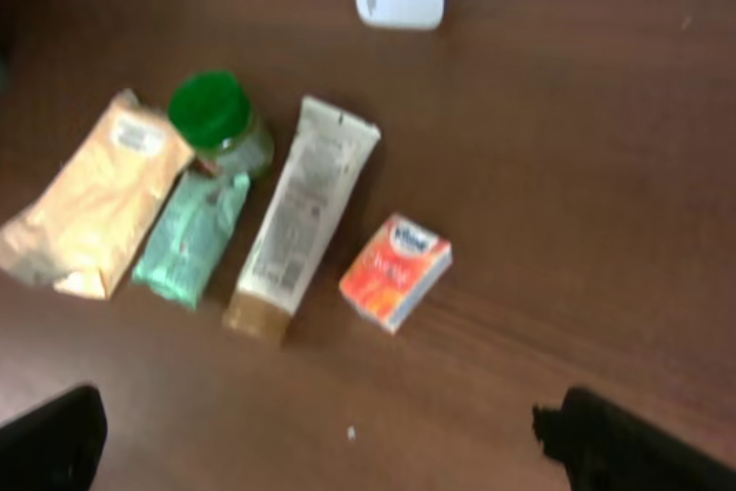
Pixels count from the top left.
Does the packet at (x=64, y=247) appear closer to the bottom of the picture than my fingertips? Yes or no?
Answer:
no
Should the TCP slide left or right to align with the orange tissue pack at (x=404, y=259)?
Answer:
right
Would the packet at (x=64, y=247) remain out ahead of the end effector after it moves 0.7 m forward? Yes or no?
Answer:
no
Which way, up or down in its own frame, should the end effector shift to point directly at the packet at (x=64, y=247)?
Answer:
down
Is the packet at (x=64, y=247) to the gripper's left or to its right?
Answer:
left
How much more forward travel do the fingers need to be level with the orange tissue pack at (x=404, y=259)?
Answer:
8.8 in
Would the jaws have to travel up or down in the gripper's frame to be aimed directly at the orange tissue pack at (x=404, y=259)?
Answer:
down
